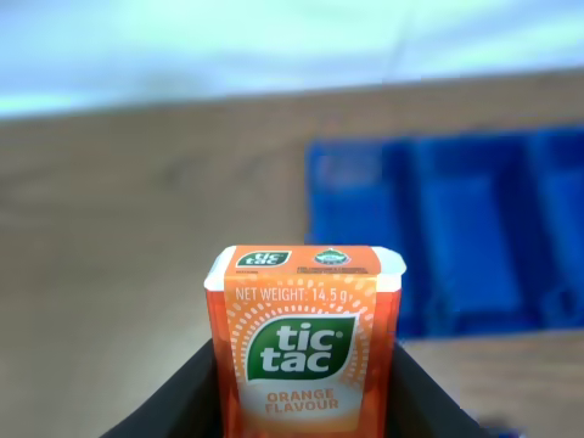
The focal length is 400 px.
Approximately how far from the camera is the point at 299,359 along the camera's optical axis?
0.259ft

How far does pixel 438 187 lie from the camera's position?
41.0cm

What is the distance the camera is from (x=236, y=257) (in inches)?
3.30

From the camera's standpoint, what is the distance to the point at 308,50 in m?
0.384

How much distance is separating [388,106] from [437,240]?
6.92 inches

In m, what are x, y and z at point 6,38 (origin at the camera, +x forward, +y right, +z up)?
(0.349, -0.253, 0.160)

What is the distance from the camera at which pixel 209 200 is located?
42.1cm

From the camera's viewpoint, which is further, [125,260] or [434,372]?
[125,260]

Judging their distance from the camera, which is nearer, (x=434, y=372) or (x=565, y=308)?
(x=565, y=308)

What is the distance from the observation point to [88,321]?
0.380m

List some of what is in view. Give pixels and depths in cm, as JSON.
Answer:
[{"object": "tray", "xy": [500, 243], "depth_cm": 38.3}, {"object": "orange candy box", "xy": [307, 329], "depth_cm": 7.7}]

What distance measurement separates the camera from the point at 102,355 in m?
0.369

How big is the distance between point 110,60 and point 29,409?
0.330m

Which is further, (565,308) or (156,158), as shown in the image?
(156,158)

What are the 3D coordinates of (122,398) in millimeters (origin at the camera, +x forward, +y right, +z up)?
(356, -154, -163)

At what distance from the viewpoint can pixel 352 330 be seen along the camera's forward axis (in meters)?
0.077

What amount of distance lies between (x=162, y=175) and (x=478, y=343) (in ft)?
1.187

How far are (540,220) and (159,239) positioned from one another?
0.356m
